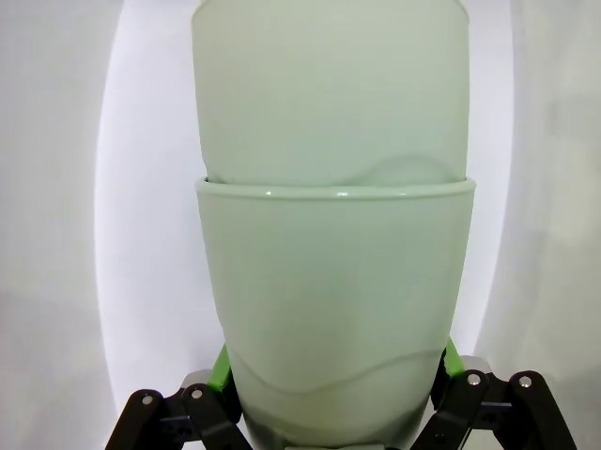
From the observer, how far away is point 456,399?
82 millimetres

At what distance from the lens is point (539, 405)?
0.070 meters

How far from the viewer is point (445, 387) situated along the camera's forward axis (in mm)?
95

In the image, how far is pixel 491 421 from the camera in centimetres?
8.3

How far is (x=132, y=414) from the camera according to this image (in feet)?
0.261

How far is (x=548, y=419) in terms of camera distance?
64 mm

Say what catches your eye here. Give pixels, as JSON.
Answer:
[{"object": "lowest cup", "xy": [333, 328]}]

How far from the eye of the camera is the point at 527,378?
0.082 m
